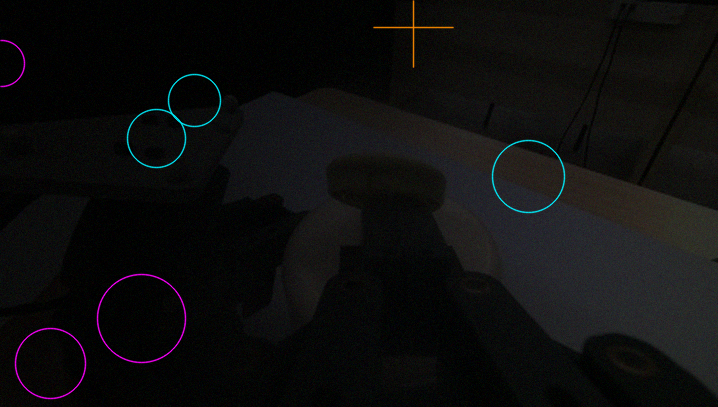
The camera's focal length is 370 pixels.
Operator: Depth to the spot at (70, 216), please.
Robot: Estimated at 338 mm.
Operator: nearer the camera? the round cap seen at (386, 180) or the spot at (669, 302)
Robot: It looks like the round cap seen at (386, 180) is nearer.
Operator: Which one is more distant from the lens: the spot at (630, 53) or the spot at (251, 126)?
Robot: The spot at (630, 53) lies farther out.
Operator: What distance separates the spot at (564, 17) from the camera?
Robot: 1149 mm.
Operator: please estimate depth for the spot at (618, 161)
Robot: It's 1414 mm away.
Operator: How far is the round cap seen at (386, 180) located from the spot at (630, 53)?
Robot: roughly 1364 mm
